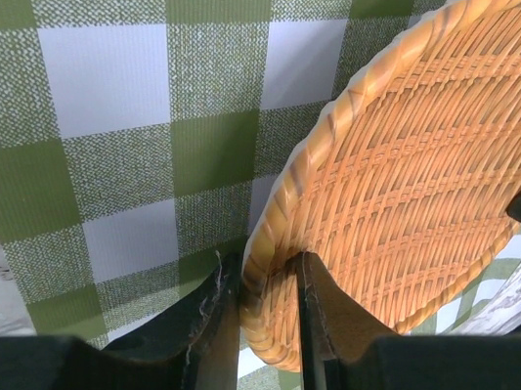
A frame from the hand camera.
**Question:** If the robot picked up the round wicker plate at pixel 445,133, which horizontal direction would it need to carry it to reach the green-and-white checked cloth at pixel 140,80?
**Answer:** left

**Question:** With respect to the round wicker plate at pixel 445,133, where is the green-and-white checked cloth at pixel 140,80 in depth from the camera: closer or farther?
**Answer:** closer

